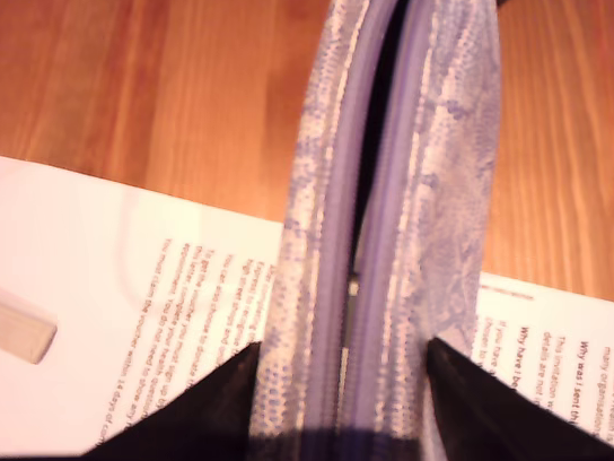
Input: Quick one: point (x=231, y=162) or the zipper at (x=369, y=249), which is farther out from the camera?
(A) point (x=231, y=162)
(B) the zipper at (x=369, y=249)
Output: A
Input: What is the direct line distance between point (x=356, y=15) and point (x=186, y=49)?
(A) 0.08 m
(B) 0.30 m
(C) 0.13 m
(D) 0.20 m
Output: C
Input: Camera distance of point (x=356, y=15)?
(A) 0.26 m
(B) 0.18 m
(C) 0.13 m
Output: C
